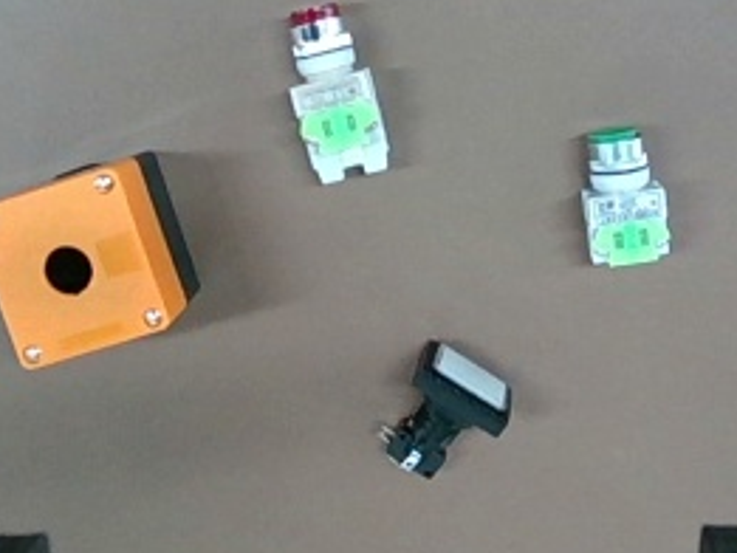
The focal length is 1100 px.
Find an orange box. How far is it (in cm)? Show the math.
Location: (88, 263)
Opposite edges: (58, 180), (113, 344)
Span in pixels = √((113 − 58)² + (344 − 180)²) = 173 px
Physical span ≈ 7.6 cm
Distance from the camera = focal length × physical span ÷ span in pixels = 1100 × 7.6 ÷ 173 = 48.3 cm
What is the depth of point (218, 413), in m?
0.558
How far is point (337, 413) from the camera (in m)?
0.558
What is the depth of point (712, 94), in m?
0.536
